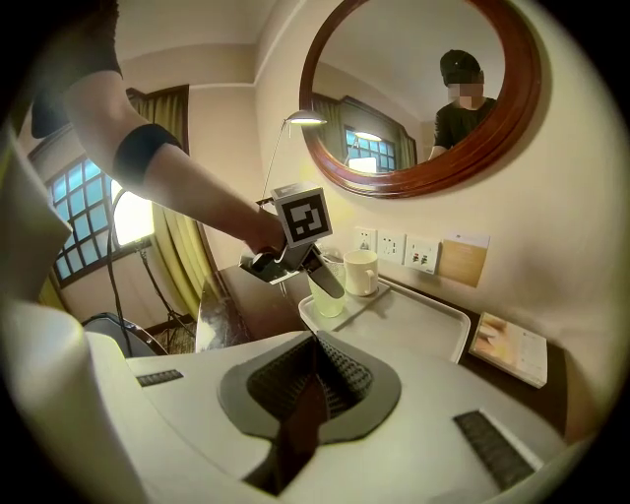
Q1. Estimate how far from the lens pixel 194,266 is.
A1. 104.5 cm

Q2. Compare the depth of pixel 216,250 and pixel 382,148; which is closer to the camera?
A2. Pixel 382,148

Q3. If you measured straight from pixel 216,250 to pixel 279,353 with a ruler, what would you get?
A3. 132.0 cm

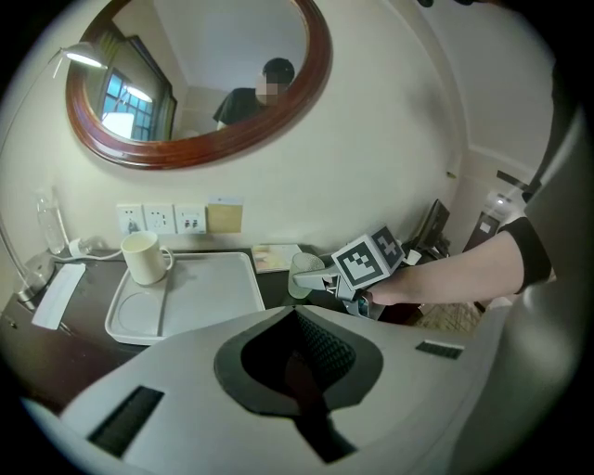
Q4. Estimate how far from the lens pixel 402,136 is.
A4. 53.9 cm

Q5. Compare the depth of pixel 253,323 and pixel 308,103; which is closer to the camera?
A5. Pixel 253,323

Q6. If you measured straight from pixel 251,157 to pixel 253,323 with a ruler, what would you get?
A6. 39.8 cm

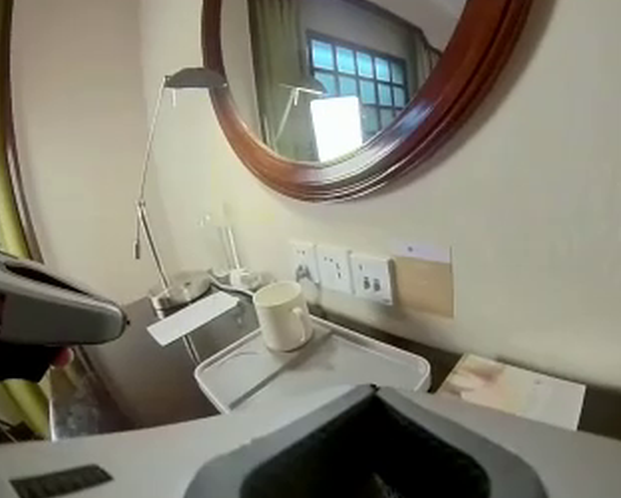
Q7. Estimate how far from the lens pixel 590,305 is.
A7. 25.7 cm

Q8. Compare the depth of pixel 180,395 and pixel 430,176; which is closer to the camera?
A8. Pixel 430,176

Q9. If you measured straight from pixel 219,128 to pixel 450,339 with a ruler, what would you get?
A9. 76.6 cm

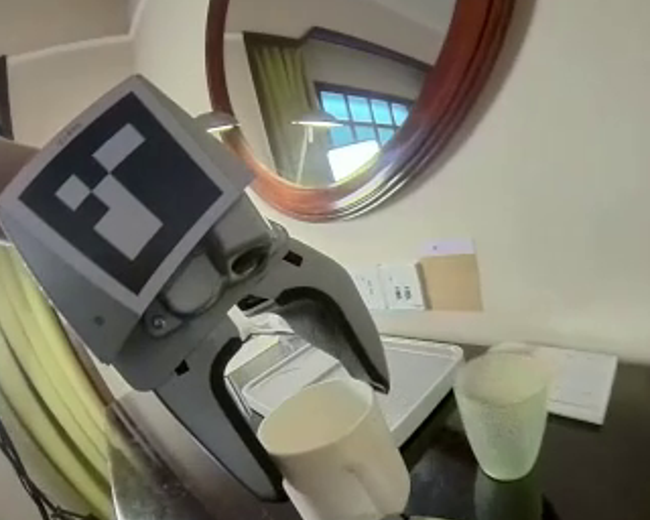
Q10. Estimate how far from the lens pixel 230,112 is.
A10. 84.0 cm

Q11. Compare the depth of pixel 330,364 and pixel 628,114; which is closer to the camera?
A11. Pixel 628,114

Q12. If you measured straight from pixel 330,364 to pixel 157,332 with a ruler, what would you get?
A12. 40.5 cm

